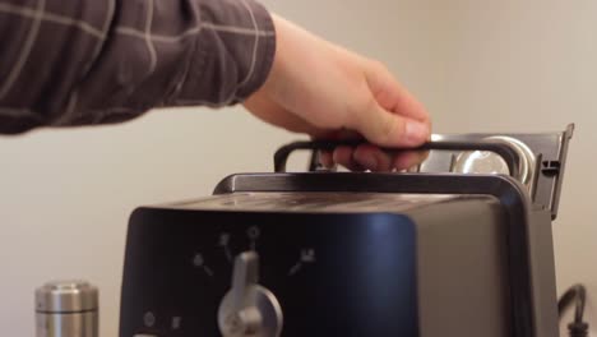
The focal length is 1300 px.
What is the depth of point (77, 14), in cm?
74.7
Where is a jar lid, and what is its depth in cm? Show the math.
Position in the image: (66, 298)
Edges: (36, 298), (97, 296)
Span in pixels = sqrt((97 - 36)^2 + (298 - 296)^2) = 61 px
Actual span ≈ 4.7 cm
Distance from the camera = focal length * actual span / span in pixels = 1300 * 4.7 / 61 = 100.2 cm
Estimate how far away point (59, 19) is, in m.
0.740
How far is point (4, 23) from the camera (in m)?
0.722
